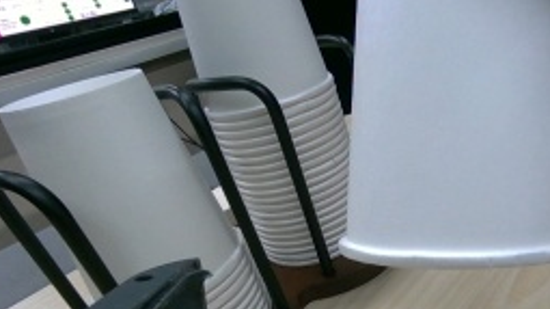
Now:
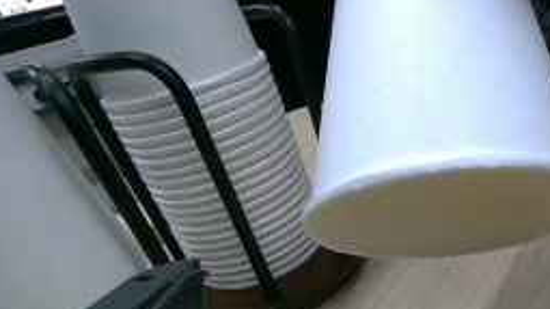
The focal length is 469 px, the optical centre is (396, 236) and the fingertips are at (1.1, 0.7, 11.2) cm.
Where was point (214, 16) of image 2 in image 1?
[297, 45]
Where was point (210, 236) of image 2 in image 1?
[281, 221]
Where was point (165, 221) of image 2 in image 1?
[244, 207]
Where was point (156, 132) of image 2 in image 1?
[247, 137]
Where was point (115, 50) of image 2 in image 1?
[225, 75]
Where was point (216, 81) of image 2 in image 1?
[297, 98]
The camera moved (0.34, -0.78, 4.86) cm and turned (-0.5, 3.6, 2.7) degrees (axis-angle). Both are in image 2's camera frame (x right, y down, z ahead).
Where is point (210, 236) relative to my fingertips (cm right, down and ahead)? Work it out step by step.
Same point in image 1: (281, 221)
Lens distortion: small
With the camera's turn undone = (281, 221) rotated by (0.5, -3.6, -2.7) degrees = (249, 223)
Shift in x = 249 - 210 = 39 px
Pixels from centre = 249 - 396 = -147 px
Depth = (focal length * move right - pixels from centre * move ahead) / shift = (469 * 0.34 - (-147) * 4.86) / 39 = (159.46 - (-714.42)) / 39 = 873.88 / 39 = 22.4 cm
Right of the camera = (x - centre x) * depth / focal length = (210 - 396) * 22.4 / 469 = -8.9 cm
Down from the camera = (y - centre y) * depth / focal length = (236 - 236) * 22.4 / 469 = 0.0 cm
Offset = (right, down, depth) - fingertips = (-8.9, 0.0, 22.4) - (1.1, 0.7, 11.2) = (-10.0, -0.7, 11.2) cm
If I closed now, would that point be between the fingertips? no
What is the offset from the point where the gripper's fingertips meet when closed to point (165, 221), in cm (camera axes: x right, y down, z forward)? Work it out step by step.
Same point in image 1: (244, 207)
Lens distortion: small
With the camera's turn undone = (244, 207) rotated by (0.5, -3.6, -2.7) degrees = (209, 210)
Shift in x = 209 - 165 = 44 px
Pixels from centre = 209 - 396 = -187 px
Depth = (focal length * move right - pixels from centre * move ahead) / shift = (469 * 0.34 - (-187) * 4.86) / 44 = (159.46 - (-908.82)) / 44 = 1068.28 / 44 = 24.3 cm
Right of the camera = (x - centre x) * depth / focal length = (165 - 396) * 24.3 / 469 = -12.0 cm
Down from the camera = (y - centre y) * depth / focal length = (221 - 236) * 24.3 / 469 = -0.8 cm
Offset = (right, down, depth) - fingertips = (-12.0, -0.8, 24.3) - (1.1, 0.7, 11.2) = (-13.1, -1.5, 13.1) cm
If I closed now, would that point be between the fingertips? no
